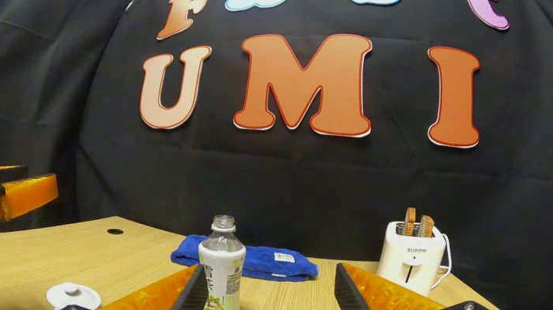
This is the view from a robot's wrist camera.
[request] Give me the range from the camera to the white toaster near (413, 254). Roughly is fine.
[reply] Looks like 34 cm.
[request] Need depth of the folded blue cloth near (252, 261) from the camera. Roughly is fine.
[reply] Looks like 52 cm.
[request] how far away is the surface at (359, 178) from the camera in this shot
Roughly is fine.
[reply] Estimated at 57 cm.
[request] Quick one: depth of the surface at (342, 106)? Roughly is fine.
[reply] Its depth is about 58 cm.
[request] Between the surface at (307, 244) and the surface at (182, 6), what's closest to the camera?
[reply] The surface at (307, 244) is nearer the lens.
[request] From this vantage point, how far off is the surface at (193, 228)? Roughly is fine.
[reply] Approximately 71 cm.
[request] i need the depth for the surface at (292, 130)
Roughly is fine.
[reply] 62 cm or so.
